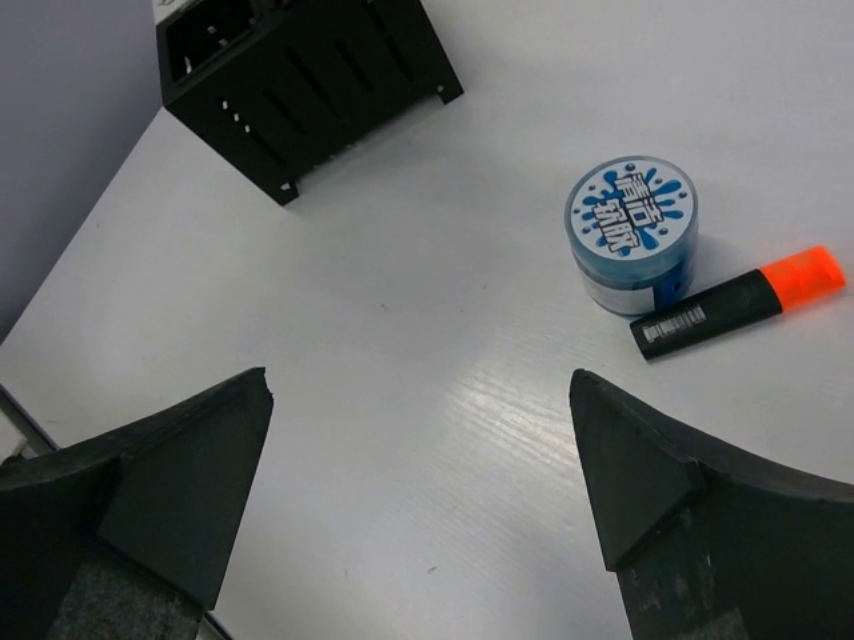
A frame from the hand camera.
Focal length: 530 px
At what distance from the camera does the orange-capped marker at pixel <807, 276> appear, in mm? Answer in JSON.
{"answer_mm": 264}
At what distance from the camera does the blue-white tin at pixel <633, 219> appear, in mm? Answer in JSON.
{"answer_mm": 257}
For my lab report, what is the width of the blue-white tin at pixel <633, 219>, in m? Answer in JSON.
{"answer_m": 0.06}
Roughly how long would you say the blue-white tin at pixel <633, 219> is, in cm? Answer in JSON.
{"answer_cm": 9}
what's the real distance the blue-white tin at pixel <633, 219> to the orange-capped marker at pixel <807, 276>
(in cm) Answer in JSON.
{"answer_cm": 10}
